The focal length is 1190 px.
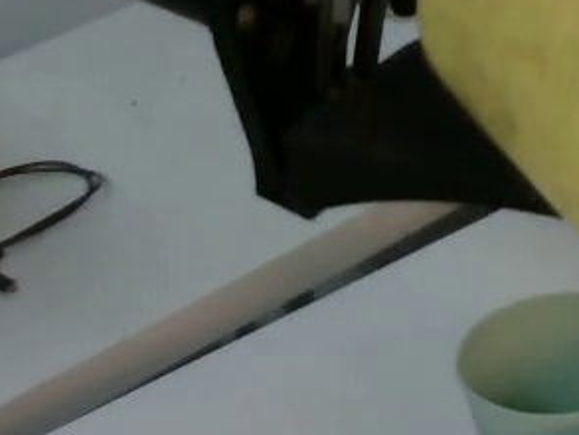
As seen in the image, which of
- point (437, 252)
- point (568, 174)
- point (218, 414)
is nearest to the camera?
point (568, 174)

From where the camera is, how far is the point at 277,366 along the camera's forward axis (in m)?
0.653

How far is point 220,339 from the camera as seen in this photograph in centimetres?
74.7

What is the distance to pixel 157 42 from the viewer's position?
117.6cm

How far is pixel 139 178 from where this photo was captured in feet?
2.974

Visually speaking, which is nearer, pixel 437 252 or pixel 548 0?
pixel 548 0

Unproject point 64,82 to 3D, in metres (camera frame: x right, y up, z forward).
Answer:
(-0.214, 0.129, 1.133)

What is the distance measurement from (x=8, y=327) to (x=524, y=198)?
1.832 ft

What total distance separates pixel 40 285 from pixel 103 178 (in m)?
0.144

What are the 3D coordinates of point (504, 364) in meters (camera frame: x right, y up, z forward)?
(0.087, -0.060, 0.490)

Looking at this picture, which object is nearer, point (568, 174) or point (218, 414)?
point (568, 174)

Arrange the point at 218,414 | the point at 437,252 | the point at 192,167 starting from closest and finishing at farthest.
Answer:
the point at 218,414 → the point at 437,252 → the point at 192,167

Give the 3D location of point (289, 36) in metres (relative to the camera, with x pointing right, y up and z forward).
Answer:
(0.000, 0.041, 0.272)

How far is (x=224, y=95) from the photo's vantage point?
1011 millimetres

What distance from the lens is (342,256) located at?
0.779 metres

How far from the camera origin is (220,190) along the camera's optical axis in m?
0.854

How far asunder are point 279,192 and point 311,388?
0.360m

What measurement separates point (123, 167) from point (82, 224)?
87 mm

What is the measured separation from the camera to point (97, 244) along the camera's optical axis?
0.829 meters

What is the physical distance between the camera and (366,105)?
27.6 centimetres

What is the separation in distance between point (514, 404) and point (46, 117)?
0.670 metres

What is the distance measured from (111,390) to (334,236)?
0.569 feet
